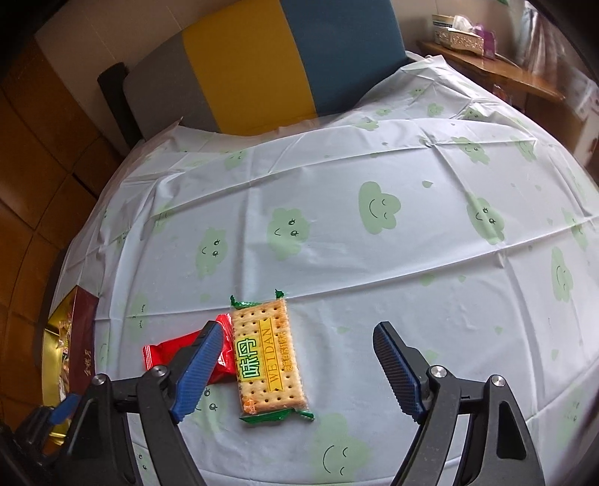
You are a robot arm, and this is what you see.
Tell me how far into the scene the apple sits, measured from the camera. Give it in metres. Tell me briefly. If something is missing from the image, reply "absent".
absent
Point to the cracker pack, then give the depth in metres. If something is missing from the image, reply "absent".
(x=268, y=353), 0.162 meters
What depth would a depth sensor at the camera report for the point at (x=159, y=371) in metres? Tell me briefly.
The point at (x=159, y=371) lies at roughly 0.069 meters from the camera.
